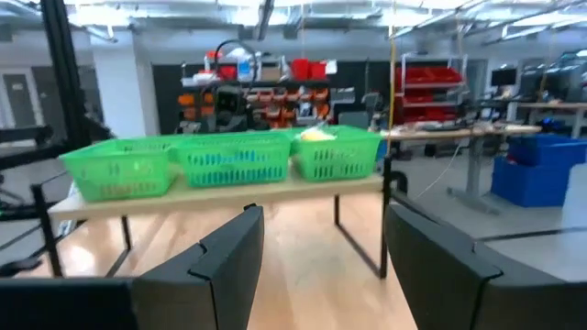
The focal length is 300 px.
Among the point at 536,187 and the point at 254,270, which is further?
the point at 536,187

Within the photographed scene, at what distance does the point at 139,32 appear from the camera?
4066 mm

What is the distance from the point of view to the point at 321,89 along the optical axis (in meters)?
2.336

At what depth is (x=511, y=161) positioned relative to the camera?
2768 millimetres

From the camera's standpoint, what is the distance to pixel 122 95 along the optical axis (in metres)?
4.218

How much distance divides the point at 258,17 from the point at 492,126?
3160 mm

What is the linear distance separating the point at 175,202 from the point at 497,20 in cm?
567.3

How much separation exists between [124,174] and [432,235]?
1.140ft

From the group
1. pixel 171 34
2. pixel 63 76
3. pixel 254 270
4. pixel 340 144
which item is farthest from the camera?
pixel 171 34

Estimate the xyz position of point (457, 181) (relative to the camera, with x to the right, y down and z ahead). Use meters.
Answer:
(1.889, 0.180, 3.417)

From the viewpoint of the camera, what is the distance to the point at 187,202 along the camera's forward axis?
0.342m

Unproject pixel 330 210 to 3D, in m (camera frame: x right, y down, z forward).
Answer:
(0.083, 0.102, 0.687)

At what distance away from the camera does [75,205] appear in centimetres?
33.0

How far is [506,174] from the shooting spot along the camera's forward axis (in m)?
2.809

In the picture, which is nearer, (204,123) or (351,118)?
(204,123)

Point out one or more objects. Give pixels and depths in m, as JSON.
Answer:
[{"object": "shelf", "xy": [220, 194], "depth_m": 0.355}, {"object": "tray", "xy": [229, 157], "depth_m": 0.375}]

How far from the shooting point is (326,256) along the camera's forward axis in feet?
1.595

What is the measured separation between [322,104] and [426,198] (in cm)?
152.4
